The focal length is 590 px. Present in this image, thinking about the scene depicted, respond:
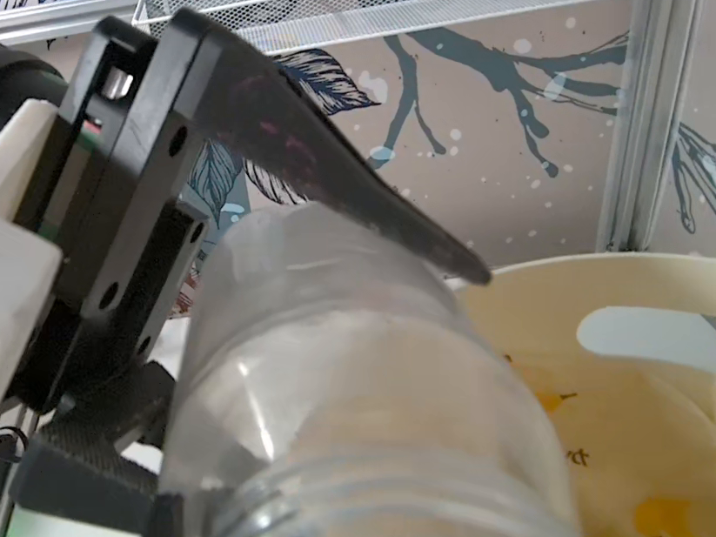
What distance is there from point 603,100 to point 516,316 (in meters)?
0.535

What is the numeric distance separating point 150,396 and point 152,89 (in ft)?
0.257

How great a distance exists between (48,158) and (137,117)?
2.5 cm

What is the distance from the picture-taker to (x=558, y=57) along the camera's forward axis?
0.725 metres

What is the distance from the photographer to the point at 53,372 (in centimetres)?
14.0

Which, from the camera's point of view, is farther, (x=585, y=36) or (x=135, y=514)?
(x=585, y=36)

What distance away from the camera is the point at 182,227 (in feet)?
0.549

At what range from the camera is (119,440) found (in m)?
0.139

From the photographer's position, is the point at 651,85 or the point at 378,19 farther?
the point at 651,85

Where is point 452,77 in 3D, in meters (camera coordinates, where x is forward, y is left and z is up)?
(0.709, -0.101, 0.206)

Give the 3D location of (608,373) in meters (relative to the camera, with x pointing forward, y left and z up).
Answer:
(0.342, -0.114, -0.045)

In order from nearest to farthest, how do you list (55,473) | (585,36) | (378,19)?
(55,473) → (378,19) → (585,36)

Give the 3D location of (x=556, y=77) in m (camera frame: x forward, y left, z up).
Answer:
(0.737, -0.214, 0.207)

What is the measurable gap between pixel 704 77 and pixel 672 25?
0.194 feet

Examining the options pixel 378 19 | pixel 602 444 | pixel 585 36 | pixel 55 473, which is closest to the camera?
pixel 55 473

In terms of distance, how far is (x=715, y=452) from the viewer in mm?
335

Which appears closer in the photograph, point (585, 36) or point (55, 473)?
point (55, 473)

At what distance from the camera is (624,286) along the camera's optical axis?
317 millimetres

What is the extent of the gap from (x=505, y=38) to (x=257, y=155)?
63.5 centimetres

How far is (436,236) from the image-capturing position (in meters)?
0.147

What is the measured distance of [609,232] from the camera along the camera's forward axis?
0.863 metres

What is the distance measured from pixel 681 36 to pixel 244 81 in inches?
27.93

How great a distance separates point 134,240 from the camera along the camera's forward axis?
5.40 inches
